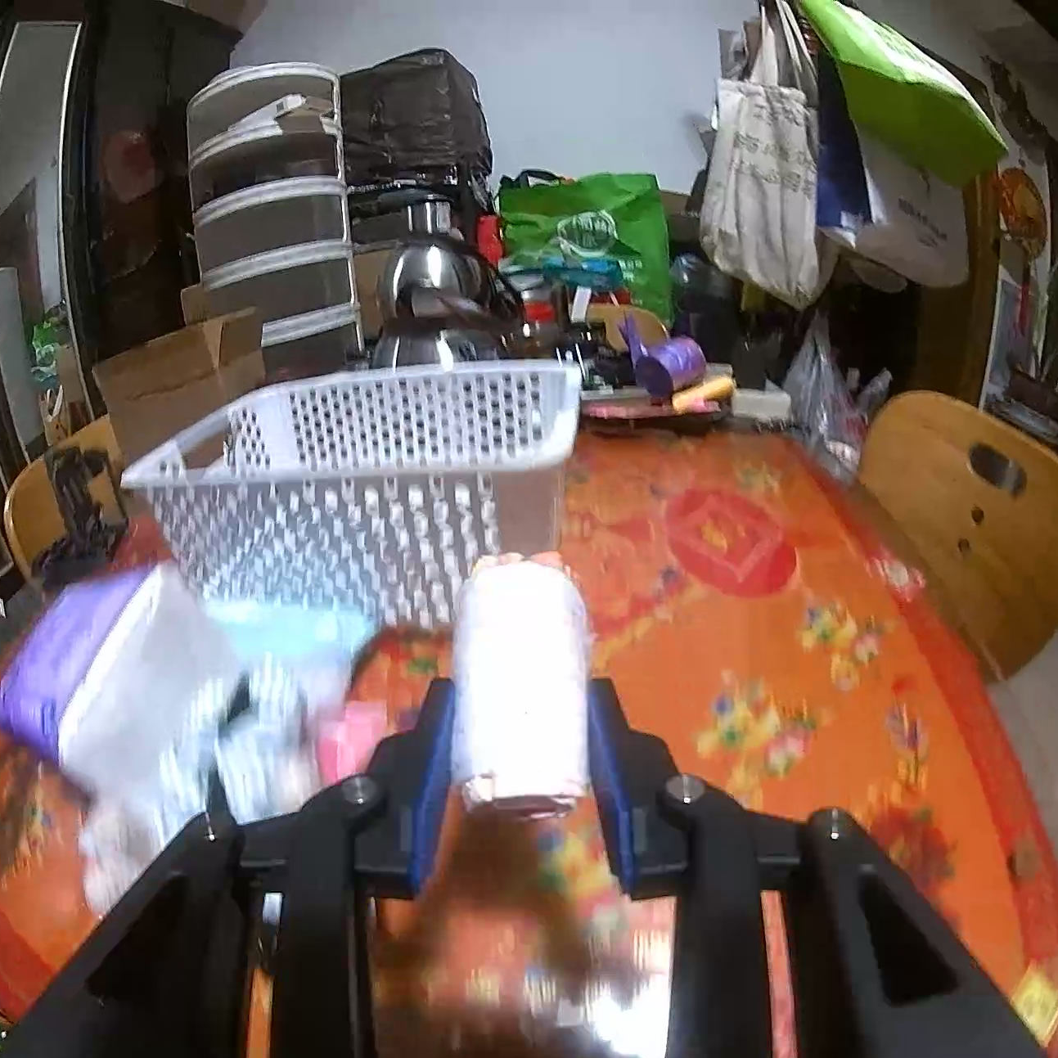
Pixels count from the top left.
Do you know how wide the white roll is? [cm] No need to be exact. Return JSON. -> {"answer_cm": 3}
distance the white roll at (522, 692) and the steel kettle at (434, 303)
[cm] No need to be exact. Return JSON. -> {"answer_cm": 44}
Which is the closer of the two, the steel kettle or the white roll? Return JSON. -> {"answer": "white roll"}
